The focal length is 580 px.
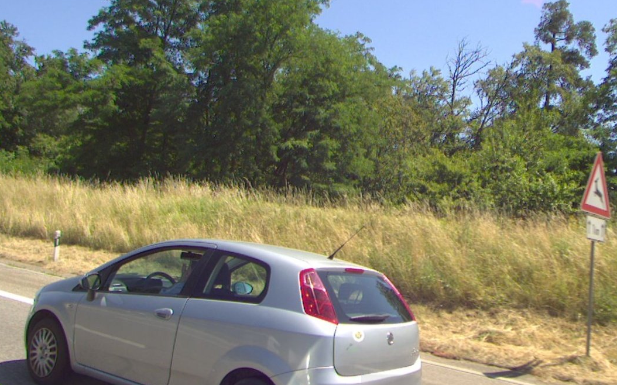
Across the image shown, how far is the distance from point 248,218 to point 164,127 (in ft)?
62.2

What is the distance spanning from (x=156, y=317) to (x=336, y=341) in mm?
1728

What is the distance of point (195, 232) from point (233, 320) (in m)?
13.6

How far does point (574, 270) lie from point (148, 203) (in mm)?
14883

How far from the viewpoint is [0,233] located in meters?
23.5

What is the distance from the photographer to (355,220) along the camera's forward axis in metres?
15.8

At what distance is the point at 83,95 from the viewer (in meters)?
35.3

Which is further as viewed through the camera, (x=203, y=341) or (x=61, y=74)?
(x=61, y=74)

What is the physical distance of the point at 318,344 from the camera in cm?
354

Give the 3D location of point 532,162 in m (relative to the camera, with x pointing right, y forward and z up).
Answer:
(11.87, 29.64, 1.53)

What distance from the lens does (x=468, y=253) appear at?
12846 millimetres

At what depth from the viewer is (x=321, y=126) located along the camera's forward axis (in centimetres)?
3657

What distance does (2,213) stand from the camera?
80.1 ft

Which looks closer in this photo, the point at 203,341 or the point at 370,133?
the point at 203,341

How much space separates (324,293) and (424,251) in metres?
9.73

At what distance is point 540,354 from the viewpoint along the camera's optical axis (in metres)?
9.12

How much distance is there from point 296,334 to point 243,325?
50 cm

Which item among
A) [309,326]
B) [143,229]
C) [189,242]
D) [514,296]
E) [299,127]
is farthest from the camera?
[299,127]

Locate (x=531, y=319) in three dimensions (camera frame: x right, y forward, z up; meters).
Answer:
(4.34, 10.65, -2.35)

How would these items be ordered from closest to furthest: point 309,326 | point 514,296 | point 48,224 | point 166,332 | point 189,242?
point 309,326 → point 166,332 → point 514,296 → point 189,242 → point 48,224

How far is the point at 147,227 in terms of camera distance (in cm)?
1965

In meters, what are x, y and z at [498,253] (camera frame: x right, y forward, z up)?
(4.26, 12.52, -1.30)

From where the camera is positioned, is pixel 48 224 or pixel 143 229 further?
pixel 48 224
